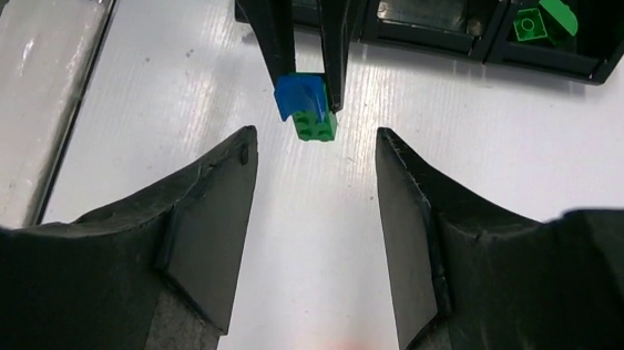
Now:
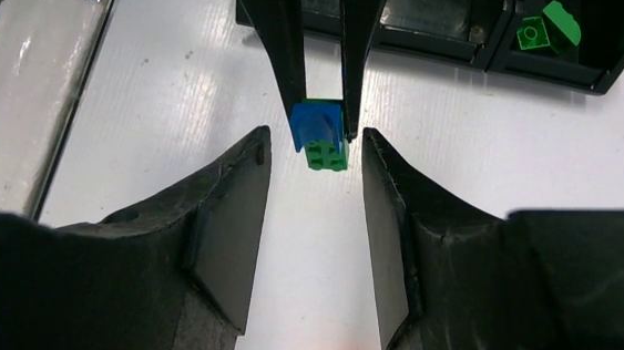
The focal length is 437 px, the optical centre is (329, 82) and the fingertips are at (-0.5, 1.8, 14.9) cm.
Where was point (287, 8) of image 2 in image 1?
out of view
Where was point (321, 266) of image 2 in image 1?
[324, 260]
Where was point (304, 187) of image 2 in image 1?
[304, 182]
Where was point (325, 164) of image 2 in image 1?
[313, 135]
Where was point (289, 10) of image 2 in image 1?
out of view
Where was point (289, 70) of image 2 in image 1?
[273, 44]
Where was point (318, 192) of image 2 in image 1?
[319, 186]
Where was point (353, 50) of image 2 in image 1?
[330, 24]
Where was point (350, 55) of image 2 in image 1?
[328, 29]
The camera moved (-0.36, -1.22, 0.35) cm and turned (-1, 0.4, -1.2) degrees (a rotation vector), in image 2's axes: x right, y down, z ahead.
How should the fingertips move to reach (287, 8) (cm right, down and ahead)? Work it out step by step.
Match in image 1: out of view, so can't triangulate
Depth by eye ≈ 13.0 cm
Right of the camera = (x − centre x) × depth ÷ focal length = (287 − 329) × 13.0 ÷ 437 = -1.2 cm
Down from the camera = (y − centre y) × depth ÷ focal length = (8 − 82) × 13.0 ÷ 437 = -2.2 cm
From the fingertips = (right, down, depth) − fingertips = (-1.2, -2.2, 13.0) − (-0.5, 1.8, 14.9) = (-0.7, -4.0, -1.9) cm
Between the fingers? no
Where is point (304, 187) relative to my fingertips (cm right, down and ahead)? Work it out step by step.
Match in image 1: (304, 182)
Lens distortion: small
Without the rotation = (304, 182) rotated by (1, -0.4, 1.2) degrees = (299, 173)
Disparity in y = 173 − 187 = -14 px
Pixels from centre = 173 − 82 = 91 px
Depth = (focal length × move down − pixels from centre × move ahead) ÷ disparity = (437 × (-1.22) − 91 × 0.35) ÷ (-14) = (-533.14 − 31.85) ÷ (-14) = -564.99 ÷ (-14) = 40.4 cm
Right of the camera = (x − centre x) × depth ÷ focal length = (304 − 329) × 40.4 ÷ 437 = -2.3 cm
Down from the camera = (y − centre y) × depth ÷ focal length = (187 − 82) × 40.4 ÷ 437 = 9.7 cm
From the fingertips = (right, down, depth) − fingertips = (-2.3, 9.7, 40.4) − (-0.5, 1.8, 14.9) = (-1.8, 7.9, 25.5) cm
Between the fingers? no
